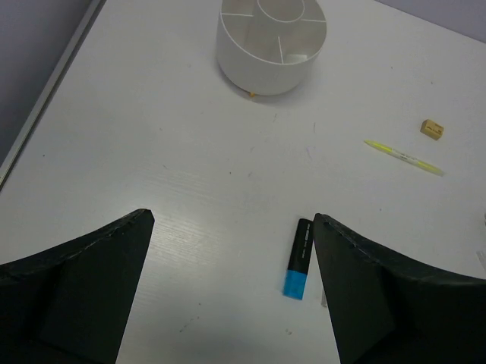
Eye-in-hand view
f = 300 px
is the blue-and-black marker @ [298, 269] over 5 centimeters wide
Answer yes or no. no
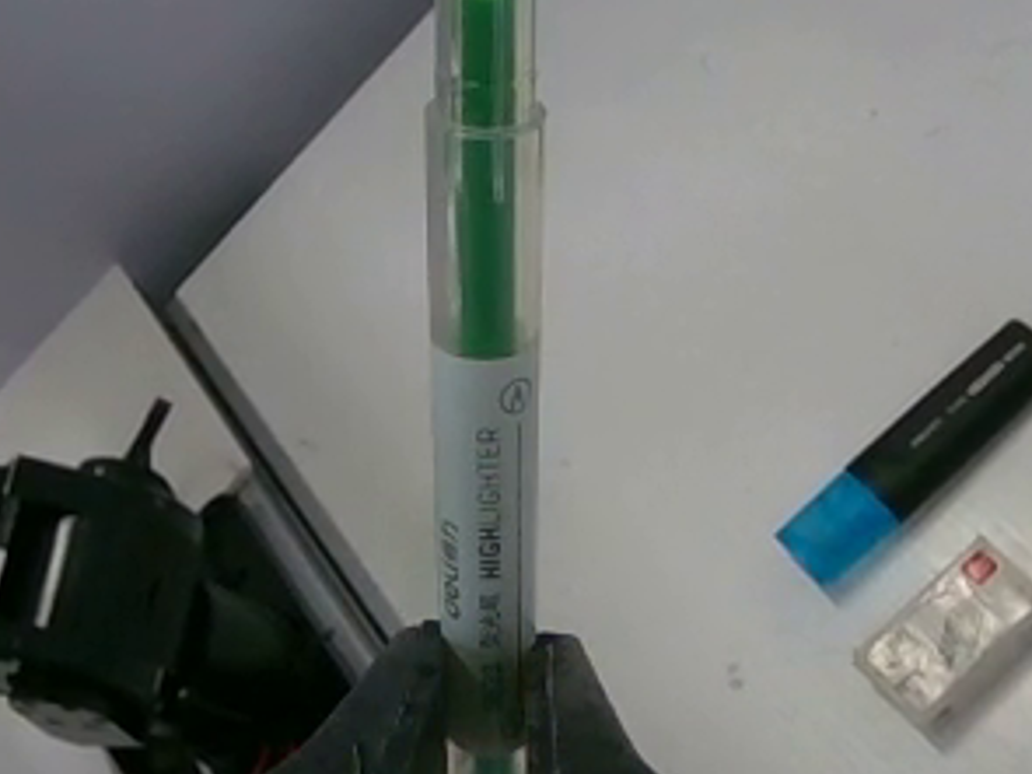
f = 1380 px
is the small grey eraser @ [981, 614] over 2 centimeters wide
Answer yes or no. yes
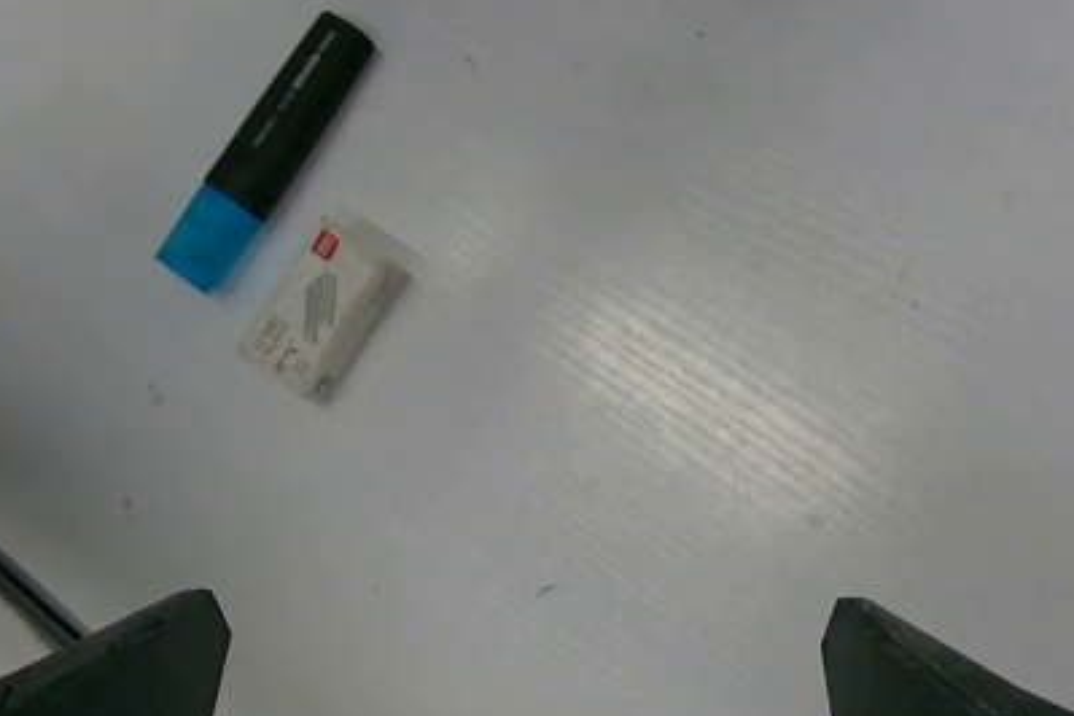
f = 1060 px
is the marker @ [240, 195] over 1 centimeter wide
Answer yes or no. yes
